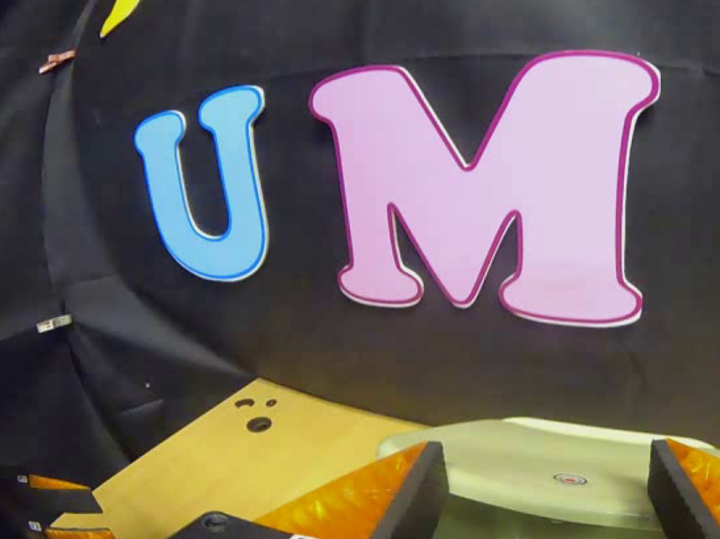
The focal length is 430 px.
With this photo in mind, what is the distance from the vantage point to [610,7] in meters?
0.242

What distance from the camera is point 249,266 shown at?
1.974 feet

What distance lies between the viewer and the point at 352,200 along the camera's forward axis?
46.0 cm

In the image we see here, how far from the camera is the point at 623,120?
27.3 centimetres

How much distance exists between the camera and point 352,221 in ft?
1.552

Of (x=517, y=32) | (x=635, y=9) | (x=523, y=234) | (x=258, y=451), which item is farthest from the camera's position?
(x=258, y=451)

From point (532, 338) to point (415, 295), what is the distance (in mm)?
141

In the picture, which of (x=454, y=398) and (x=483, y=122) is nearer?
(x=483, y=122)

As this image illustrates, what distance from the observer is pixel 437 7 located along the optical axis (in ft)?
1.072

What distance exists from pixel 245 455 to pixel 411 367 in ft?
1.275

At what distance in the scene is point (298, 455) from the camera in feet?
2.181

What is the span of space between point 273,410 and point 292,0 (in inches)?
30.16

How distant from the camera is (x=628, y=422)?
41.2 cm

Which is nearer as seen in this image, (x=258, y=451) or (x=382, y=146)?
(x=382, y=146)

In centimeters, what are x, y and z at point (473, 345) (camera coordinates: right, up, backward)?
(12.8, -10.0, -47.1)

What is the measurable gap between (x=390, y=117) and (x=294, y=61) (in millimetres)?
158

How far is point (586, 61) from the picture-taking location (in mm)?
271

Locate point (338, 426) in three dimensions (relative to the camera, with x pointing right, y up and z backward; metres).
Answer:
(-0.060, -0.314, -0.729)

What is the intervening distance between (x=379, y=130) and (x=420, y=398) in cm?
41.4

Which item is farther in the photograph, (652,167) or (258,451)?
(258,451)

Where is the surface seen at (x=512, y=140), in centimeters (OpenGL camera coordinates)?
(12.5, 13.0, -33.6)

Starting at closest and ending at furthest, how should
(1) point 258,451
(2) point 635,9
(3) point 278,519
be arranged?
1. (3) point 278,519
2. (2) point 635,9
3. (1) point 258,451

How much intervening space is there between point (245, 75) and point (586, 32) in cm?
39.7
